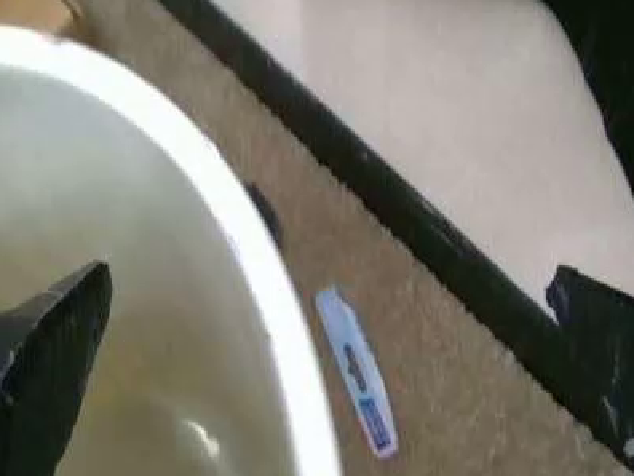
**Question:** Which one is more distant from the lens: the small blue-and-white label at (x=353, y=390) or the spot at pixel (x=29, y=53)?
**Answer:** small blue-and-white label at (x=353, y=390)

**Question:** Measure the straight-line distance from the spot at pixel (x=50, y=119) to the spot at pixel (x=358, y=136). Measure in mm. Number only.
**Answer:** 256

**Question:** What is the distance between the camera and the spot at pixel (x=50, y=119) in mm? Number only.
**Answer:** 169

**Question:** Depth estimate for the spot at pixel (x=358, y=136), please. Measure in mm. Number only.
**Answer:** 394

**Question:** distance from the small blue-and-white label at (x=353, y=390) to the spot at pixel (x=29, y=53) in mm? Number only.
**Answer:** 293

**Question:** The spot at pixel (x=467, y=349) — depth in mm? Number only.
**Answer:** 397

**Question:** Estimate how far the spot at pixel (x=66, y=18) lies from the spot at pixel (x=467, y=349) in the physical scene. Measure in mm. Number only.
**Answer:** 396

